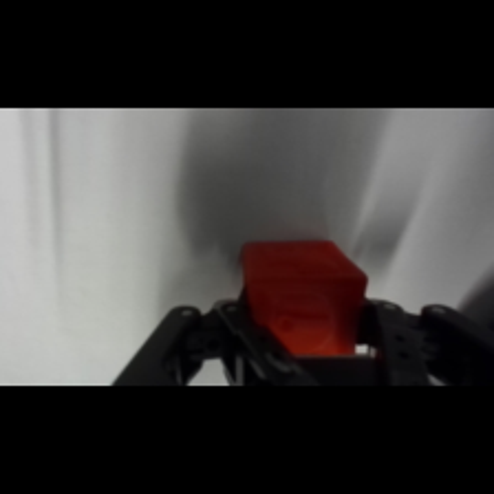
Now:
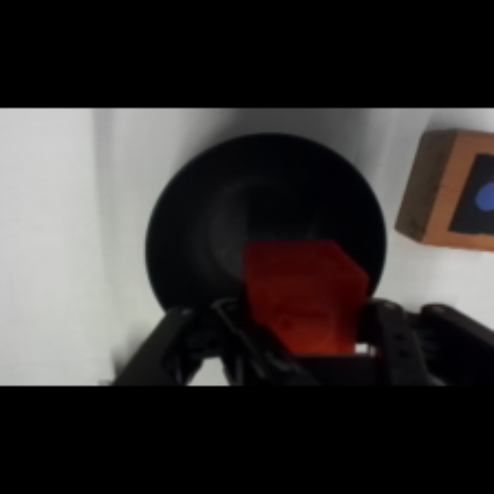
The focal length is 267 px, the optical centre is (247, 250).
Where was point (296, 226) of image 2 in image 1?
out of view
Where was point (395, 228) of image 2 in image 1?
out of view
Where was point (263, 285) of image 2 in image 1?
moved
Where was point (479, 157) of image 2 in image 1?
out of view
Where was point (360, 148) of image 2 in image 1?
out of view
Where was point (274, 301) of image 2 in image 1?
moved
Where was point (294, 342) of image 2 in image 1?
moved
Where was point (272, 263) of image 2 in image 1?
moved
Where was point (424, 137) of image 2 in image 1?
out of view
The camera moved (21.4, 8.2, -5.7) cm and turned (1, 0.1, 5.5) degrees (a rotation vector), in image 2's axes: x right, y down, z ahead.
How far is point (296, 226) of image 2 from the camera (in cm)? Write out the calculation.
In image 1: out of view, so can't triangulate
Depth ≈ 24.4 cm
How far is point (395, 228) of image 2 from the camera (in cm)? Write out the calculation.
In image 1: out of view, so can't triangulate
Depth ≈ 25.0 cm
